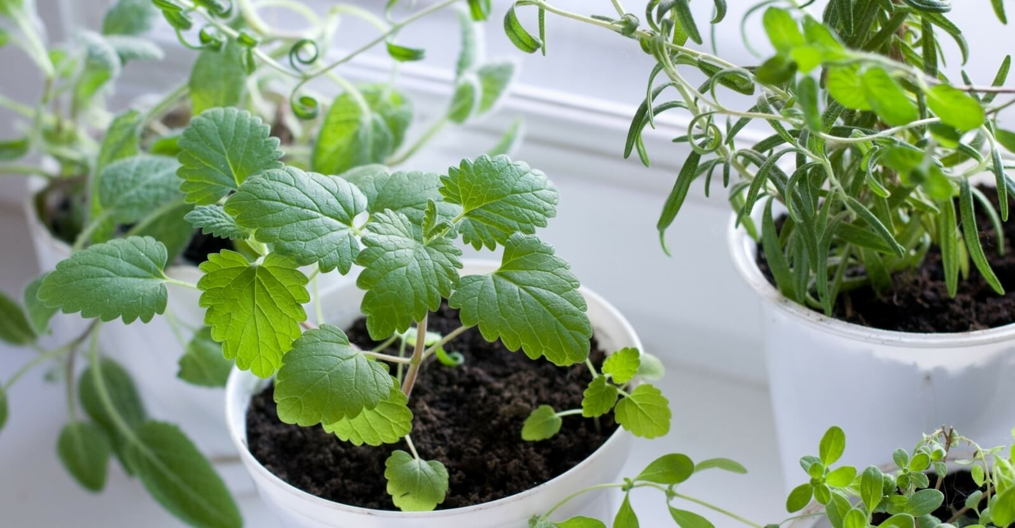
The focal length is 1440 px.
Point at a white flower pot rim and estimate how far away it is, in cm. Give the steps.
Position in the image: (405, 515)
Edge pixels: (250, 466), (628, 432)
Size in the image = √((628 − 250)² + (466 − 432)²) = 380 px
Real size ≈ 11.8 cm
Distance from the camera = focal length × real size / size in the image = 1440 × 11.8 / 380 = 44.7 cm
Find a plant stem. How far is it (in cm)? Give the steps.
Position in the image: (415, 357)
Edge pixels: (406, 396), (425, 315)
Size in the image = √((425 − 406)² + (396 − 315)²) = 83 px
Real size ≈ 2.5 cm
Distance from the camera = focal length × real size / size in the image = 1440 × 2.5 / 83 = 43.4 cm
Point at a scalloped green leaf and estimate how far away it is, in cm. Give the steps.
Position in the image: (528, 303)
Edge pixels: (467, 275), (589, 342)
Size in the image = √((589 − 467)² + (342 − 275)²) = 139 px
Real size ≈ 3.8 cm
Distance from the camera = focal length × real size / size in the image = 1440 × 3.8 / 139 = 39.4 cm
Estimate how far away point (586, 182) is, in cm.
61.6
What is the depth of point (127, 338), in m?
0.574
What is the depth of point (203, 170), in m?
0.421
